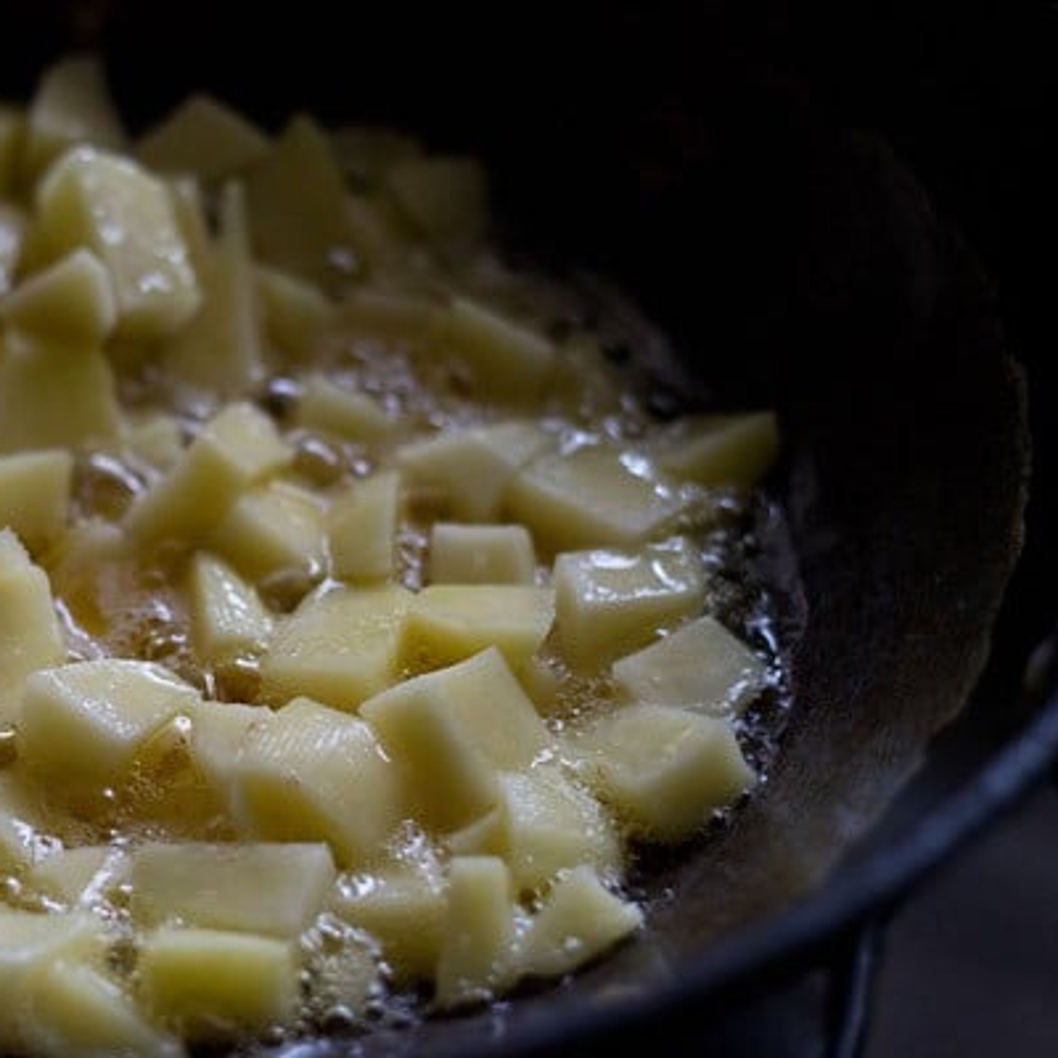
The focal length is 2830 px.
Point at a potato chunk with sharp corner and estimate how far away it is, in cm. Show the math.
Pixel: (231, 884)
Edges: (133, 884), (329, 884)
Size in pixels = 329 − 133 = 196 px
Actual size ≈ 2.5 cm
Depth = focal length × actual size / size in pixels = 2830 × 2.5 / 196 = 36.1 cm
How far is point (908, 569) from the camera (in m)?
0.399
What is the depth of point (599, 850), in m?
0.372
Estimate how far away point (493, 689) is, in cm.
38.0
